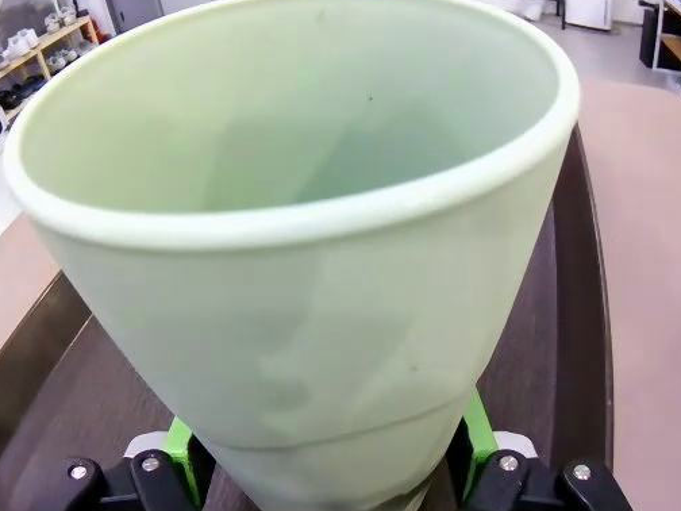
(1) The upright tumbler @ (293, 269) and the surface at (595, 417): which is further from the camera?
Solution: the surface at (595, 417)
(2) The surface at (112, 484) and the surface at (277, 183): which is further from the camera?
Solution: the surface at (277, 183)
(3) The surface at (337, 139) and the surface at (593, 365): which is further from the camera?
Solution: the surface at (593, 365)
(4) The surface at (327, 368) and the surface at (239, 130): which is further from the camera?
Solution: the surface at (239, 130)
